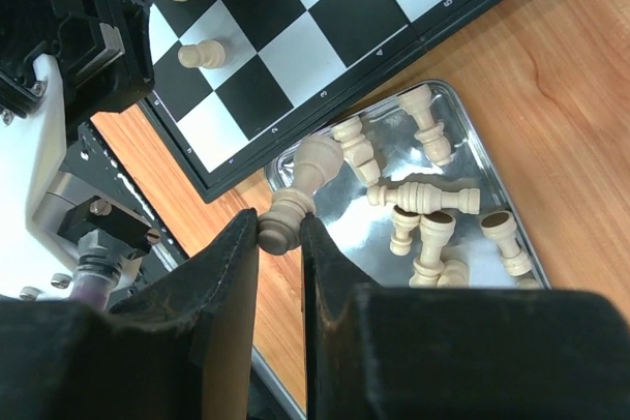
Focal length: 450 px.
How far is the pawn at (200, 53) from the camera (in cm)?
25.3
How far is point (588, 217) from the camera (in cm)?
22.2
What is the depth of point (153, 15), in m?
0.25
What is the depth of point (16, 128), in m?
0.13
